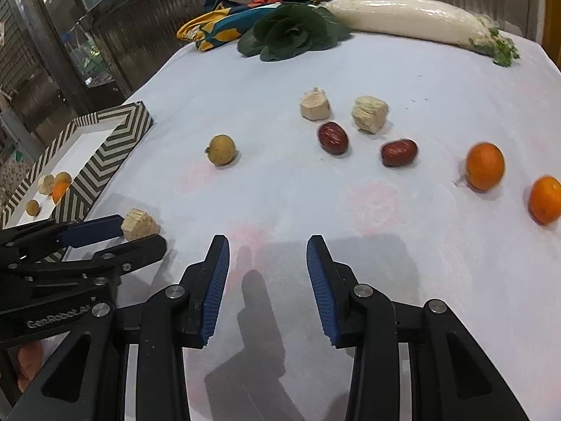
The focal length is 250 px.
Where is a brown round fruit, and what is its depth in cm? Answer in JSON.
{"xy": [333, 138], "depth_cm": 18.2}
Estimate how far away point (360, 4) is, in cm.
31.5
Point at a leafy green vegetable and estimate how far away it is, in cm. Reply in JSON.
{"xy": [297, 29], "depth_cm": 34.1}
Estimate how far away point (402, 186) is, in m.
0.15
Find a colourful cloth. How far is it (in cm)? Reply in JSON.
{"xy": [232, 1], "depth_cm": 52.2}
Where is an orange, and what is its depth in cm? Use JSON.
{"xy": [482, 177], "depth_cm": 12.0}
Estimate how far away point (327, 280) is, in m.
0.09
